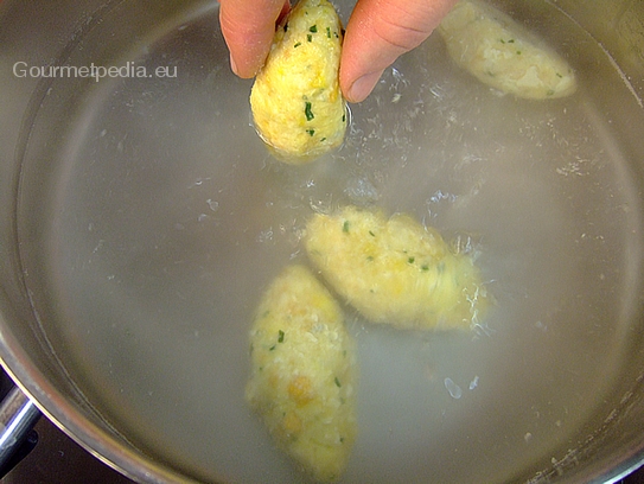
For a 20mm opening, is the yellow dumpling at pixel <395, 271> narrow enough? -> no
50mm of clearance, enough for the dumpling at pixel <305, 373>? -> yes
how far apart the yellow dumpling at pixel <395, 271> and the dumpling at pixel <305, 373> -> ~47mm
